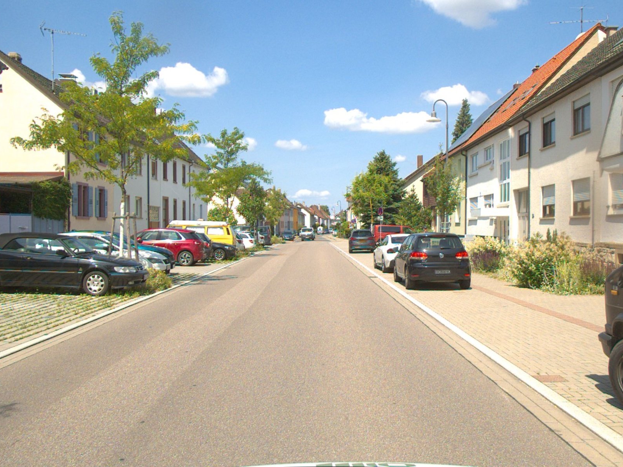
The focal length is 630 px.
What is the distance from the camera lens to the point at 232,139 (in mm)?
38745

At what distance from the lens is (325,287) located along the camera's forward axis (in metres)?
17.7

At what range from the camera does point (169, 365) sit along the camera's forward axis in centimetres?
731

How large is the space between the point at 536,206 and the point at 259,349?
22895 mm

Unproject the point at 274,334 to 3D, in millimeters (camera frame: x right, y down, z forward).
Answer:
(-547, 1441, 9399)

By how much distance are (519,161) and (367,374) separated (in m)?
26.2

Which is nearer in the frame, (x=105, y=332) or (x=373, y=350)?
(x=373, y=350)

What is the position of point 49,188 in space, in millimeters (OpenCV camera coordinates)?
(-11654, -1910, 28357)

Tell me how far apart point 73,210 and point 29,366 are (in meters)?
25.8

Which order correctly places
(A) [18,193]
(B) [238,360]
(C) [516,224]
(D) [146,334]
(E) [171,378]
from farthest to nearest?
(C) [516,224], (A) [18,193], (D) [146,334], (B) [238,360], (E) [171,378]

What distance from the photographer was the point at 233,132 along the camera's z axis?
38.9 metres

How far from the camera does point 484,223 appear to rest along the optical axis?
37.8m

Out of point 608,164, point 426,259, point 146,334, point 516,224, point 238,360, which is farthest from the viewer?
point 516,224

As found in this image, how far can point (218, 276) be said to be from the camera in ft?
74.3

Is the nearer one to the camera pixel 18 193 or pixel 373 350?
pixel 373 350

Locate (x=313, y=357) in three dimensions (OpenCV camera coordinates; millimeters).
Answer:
(29, 1435, 7615)

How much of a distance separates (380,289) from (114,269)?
6.75 metres

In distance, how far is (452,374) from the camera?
6.79 meters

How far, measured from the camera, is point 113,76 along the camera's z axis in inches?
686

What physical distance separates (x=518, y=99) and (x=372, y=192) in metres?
15.5

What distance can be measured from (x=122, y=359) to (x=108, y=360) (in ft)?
0.64

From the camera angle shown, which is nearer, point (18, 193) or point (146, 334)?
point (146, 334)

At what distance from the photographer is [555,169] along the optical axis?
25780 millimetres
